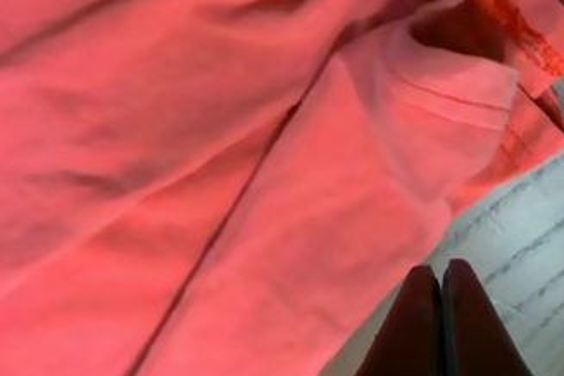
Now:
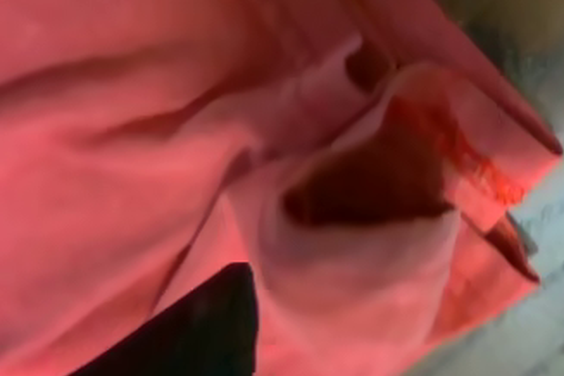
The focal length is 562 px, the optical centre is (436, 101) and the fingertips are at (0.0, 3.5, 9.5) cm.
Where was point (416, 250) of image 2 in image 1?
[491, 84]
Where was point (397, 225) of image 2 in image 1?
[482, 59]
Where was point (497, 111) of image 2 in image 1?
out of view
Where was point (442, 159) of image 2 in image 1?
[505, 37]
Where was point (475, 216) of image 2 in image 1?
[527, 84]
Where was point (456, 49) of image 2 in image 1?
out of view
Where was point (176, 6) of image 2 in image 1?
out of view
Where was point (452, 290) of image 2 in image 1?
[505, 144]
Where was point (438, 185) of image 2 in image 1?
[500, 57]
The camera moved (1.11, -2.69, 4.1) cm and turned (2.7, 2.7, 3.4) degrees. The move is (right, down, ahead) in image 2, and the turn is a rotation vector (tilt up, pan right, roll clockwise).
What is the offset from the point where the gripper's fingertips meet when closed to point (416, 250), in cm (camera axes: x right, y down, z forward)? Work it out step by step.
In image 1: (491, 84)
Lens distortion: small
With the camera's turn undone = (491, 84) rotated by (-2.7, -2.7, -3.4) degrees = (464, 108)
Shift in y = 108 − 250 = -142 px
Pixels from centre = 108 − 101 = 7 px
Depth = (focal length × move down − pixels from centre × move ahead) / shift = (562 × (-2.69) − 7 × 4.1) / (-142) = (-1511.78 − 28.7) / (-142) = -1540.48 / (-142) = 10.8 cm
Right of the camera = (x − centre x) × depth / focal length = (416 − 436) × 10.8 / 562 = -0.4 cm
Down from the camera = (y − centre y) × depth / focal length = (250 − 101) × 10.8 / 562 = 2.9 cm
Offset = (right, down, depth) − fingertips = (-0.4, 2.9, 10.8) − (0.0, 3.5, 9.5) = (-0.4, -0.6, 1.3) cm
Between the fingers? maybe
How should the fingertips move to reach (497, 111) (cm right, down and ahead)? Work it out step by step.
In image 1: out of view, so can't triangulate
Depth ≈ 12.9 cm
Right of the camera = (x − centre x) × depth / focal length = (497 − 436) × 12.9 / 562 = 1.4 cm
Down from the camera = (y − centre y) × depth / focal length = (111 − 101) × 12.9 / 562 = 0.2 cm
Offset = (right, down, depth) − fingertips = (1.4, 0.2, 12.9) − (0.0, 3.5, 9.5) = (1.4, -3.3, 3.4) cm
Between the fingers? no
